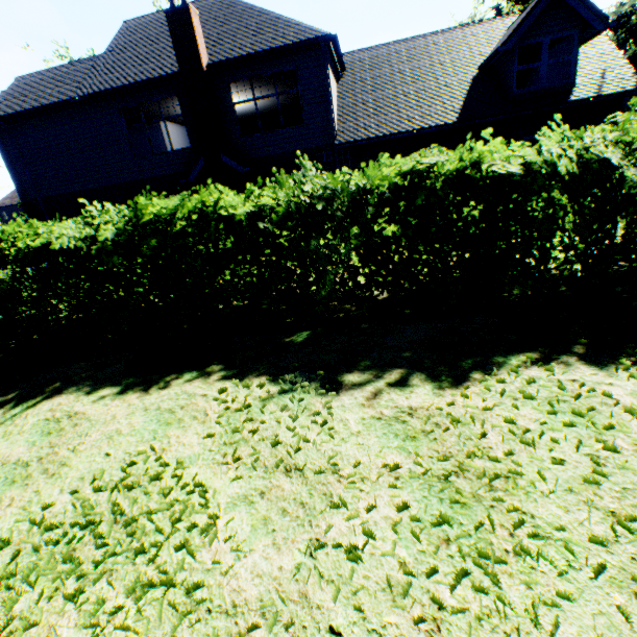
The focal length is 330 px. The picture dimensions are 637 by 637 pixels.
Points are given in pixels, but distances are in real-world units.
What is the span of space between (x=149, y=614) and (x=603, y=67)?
1858 cm

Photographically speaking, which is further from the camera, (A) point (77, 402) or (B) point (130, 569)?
(A) point (77, 402)

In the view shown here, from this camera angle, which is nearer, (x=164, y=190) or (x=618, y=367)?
(x=618, y=367)

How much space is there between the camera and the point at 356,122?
13509mm

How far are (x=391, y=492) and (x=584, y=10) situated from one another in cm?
1583

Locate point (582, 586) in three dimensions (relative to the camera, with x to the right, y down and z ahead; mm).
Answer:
(1454, 1476, 1842)

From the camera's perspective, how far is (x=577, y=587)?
184 cm

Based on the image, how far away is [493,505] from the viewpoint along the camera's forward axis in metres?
2.38

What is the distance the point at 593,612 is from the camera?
174 cm

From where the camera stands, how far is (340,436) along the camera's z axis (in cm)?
327

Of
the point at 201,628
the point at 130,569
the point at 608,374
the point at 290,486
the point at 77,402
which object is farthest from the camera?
the point at 77,402

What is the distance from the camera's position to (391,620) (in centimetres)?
193

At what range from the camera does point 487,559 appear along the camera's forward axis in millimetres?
2079

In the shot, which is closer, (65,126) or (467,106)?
(467,106)

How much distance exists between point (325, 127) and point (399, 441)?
13.4m

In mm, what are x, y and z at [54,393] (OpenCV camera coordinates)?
(-3729, 1062, 4746)

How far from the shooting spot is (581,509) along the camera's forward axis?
7.21ft

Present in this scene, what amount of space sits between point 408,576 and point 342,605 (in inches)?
17.4

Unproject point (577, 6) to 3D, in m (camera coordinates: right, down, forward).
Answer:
(8.26, -9.95, 10.53)

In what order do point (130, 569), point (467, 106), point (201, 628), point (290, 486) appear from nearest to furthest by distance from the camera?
point (201, 628) < point (130, 569) < point (290, 486) < point (467, 106)

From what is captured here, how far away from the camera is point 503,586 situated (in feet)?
6.37

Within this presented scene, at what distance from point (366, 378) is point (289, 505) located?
1.69 meters

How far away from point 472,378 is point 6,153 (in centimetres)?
2268
